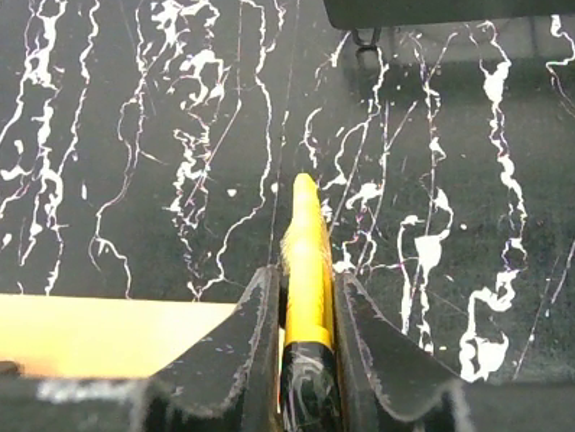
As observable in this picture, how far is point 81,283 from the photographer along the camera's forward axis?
0.35m

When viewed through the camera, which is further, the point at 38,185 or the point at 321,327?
the point at 38,185

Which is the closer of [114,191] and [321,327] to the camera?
[321,327]

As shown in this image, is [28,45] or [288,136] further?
[28,45]

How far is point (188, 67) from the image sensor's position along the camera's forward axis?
1.270ft

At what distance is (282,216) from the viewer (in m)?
0.33

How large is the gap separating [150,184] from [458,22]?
0.691ft

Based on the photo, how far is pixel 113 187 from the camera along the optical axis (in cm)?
37.0

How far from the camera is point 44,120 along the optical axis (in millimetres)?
404

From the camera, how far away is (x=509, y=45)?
1.088 ft

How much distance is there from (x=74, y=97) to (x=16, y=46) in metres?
0.08

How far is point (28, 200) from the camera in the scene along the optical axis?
383mm

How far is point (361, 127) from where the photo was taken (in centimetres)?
33.8

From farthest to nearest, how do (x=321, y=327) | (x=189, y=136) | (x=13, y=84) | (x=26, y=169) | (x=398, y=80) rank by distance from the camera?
1. (x=13, y=84)
2. (x=26, y=169)
3. (x=189, y=136)
4. (x=398, y=80)
5. (x=321, y=327)

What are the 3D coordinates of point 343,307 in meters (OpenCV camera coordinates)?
(0.011, 0.019, 0.115)

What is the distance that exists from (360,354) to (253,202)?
0.830 feet

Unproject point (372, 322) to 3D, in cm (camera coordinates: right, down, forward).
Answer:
(1.6, 2.0, 10.5)

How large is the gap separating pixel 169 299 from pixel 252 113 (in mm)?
126

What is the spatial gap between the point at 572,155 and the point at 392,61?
0.395 ft

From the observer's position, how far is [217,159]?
14.03 inches

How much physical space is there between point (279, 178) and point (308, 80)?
0.07m

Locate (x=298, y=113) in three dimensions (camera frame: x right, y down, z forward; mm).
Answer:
(7, -64, 353)

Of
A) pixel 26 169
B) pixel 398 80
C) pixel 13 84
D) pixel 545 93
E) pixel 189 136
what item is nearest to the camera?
pixel 545 93
